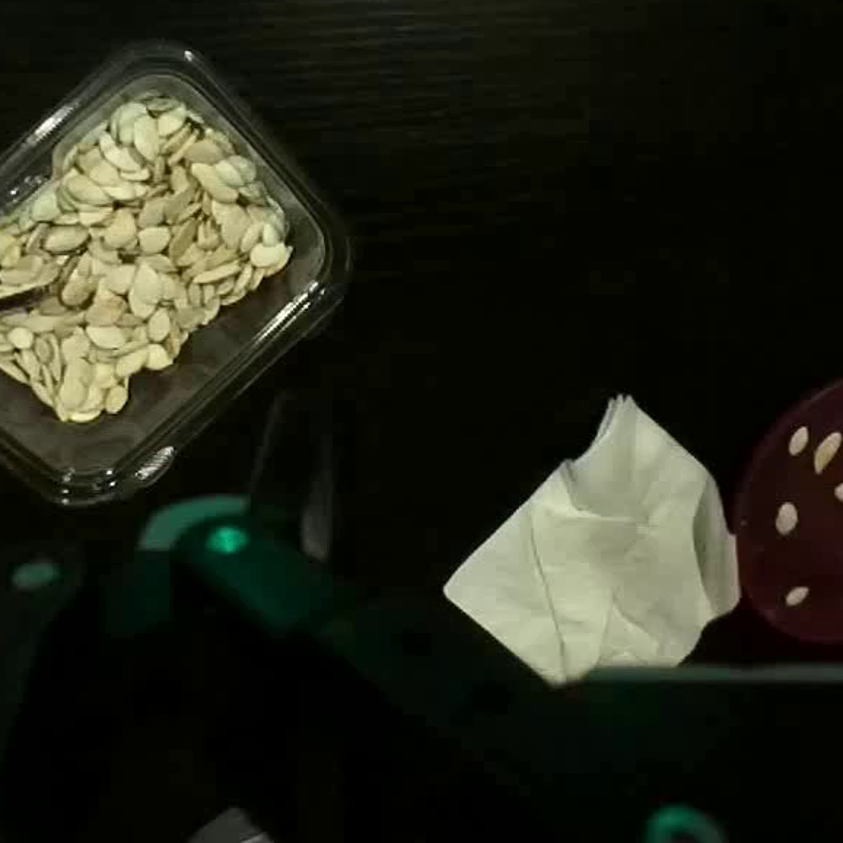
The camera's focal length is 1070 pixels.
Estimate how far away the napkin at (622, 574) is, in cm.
62.5
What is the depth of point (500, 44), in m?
0.55
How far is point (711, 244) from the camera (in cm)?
61.2
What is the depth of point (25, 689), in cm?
9.1
